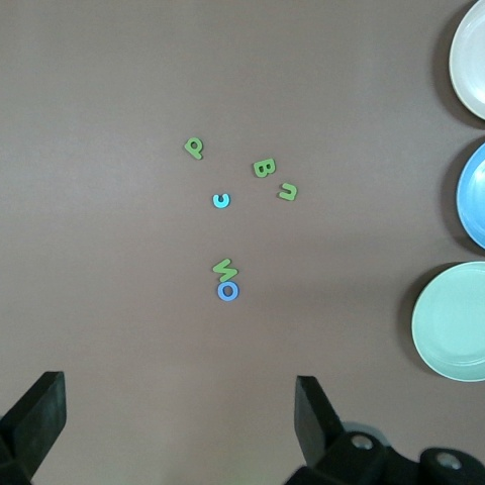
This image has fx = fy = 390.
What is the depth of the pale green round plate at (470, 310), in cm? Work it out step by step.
Physical size ≈ 19.4 cm
Opposite edges: (468, 263), (468, 381)
Size in pixels = 381 - 263 = 118 px
Distance = focal length * physical size / size in pixels = 390 * 19.4 / 118 = 64.1 cm
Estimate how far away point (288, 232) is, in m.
0.633
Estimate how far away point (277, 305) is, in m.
0.649
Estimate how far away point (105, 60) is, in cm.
60.6
